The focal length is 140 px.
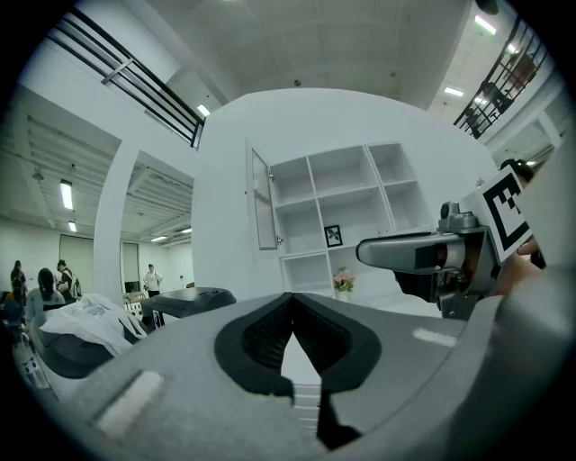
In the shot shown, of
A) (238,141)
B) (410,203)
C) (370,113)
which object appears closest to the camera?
(410,203)

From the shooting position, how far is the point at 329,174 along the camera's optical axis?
3.420 feet

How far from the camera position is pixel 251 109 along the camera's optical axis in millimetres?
1408

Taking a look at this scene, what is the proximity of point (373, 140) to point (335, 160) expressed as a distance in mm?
465

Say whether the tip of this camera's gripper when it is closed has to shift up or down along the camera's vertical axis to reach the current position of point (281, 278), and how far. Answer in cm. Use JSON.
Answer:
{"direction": "down", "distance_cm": 24.9}

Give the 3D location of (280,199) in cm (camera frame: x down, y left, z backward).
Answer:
(-22.8, 6.7, -104.9)

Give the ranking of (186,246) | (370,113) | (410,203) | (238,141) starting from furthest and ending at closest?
(186,246) > (238,141) > (370,113) > (410,203)

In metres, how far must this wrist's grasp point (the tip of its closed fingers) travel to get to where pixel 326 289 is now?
0.951

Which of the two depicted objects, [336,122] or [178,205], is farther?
[178,205]

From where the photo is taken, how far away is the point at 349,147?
0.785 metres

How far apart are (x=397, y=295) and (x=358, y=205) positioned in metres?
0.730

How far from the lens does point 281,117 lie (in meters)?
1.238

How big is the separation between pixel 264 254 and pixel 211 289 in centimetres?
61.3

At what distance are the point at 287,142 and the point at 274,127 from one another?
11.60 inches

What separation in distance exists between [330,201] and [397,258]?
2.730 ft

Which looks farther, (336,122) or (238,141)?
(238,141)

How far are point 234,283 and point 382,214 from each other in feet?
4.252

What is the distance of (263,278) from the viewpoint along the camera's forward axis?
3.540 feet

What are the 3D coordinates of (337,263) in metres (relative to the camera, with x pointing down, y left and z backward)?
(0.250, -0.350, -0.923)

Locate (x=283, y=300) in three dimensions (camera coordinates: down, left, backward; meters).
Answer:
(0.054, 0.004, -0.094)

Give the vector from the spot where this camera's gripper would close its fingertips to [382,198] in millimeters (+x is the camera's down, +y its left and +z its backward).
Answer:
(-232, -546, -599)

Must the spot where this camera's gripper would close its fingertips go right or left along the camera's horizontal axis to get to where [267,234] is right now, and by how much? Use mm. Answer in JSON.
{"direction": "left", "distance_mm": 117}

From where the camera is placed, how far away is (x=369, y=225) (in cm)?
91.0

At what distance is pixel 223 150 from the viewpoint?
141.2cm

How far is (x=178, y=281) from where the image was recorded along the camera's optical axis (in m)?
4.166

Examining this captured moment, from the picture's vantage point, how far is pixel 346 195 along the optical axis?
0.823m

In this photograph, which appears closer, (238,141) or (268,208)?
(268,208)
